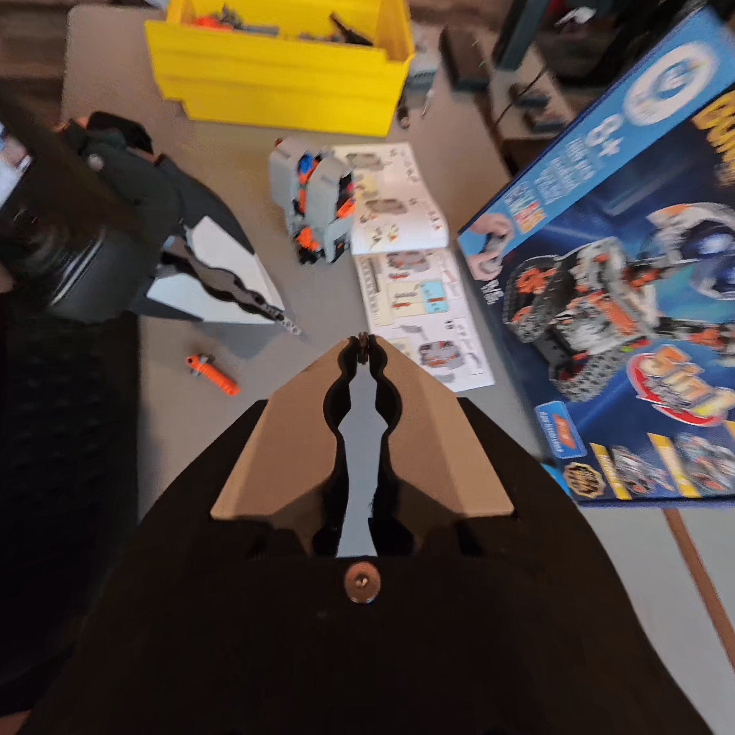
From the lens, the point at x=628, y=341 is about 25.0 centimeters away.
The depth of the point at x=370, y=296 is 35.1 centimeters.
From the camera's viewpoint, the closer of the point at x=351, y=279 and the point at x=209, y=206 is the point at x=209, y=206.
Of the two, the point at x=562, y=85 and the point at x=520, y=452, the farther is the point at x=562, y=85.
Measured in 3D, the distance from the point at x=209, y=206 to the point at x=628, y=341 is 32.3 centimeters.
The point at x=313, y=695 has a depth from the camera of 3.9 centimeters.
